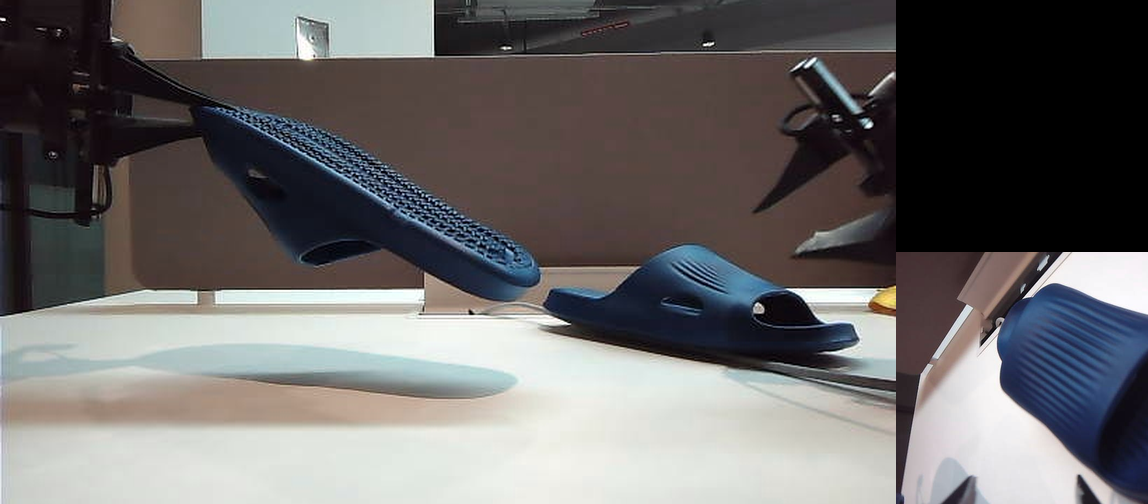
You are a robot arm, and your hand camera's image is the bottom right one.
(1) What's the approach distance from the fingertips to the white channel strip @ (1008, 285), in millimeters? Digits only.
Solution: 412
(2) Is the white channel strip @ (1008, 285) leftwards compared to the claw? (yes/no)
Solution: yes
